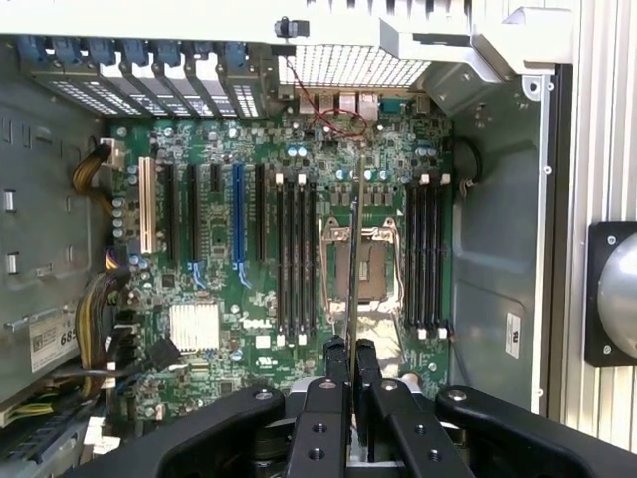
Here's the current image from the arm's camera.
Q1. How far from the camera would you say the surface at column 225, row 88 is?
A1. 276 millimetres, roughly.

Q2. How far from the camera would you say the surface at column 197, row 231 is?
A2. 358 millimetres, roughly.

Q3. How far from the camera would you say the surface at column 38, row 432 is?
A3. 296 millimetres, roughly.

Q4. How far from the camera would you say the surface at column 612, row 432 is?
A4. 436 millimetres, roughly.

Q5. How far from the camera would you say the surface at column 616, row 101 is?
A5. 413 millimetres, roughly.

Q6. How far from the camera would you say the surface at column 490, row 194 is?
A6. 313 millimetres, roughly.

